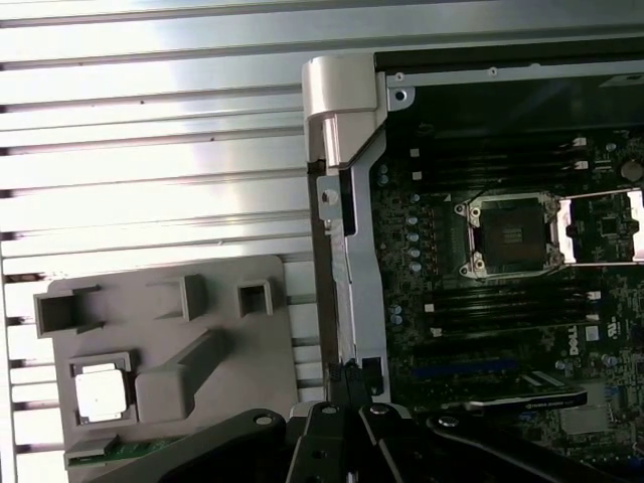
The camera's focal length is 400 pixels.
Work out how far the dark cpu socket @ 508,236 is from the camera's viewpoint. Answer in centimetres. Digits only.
35.7
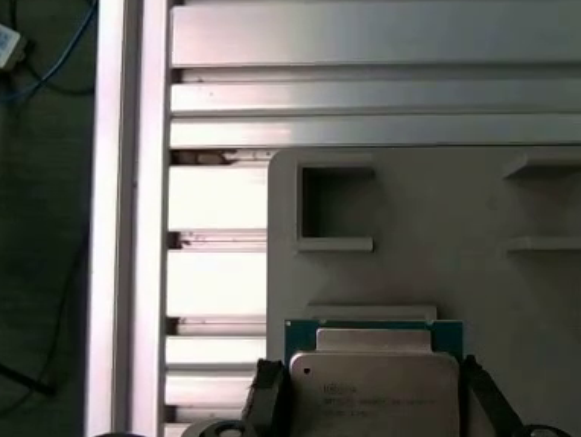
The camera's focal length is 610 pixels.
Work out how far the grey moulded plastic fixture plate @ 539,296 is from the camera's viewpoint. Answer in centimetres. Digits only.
26.2
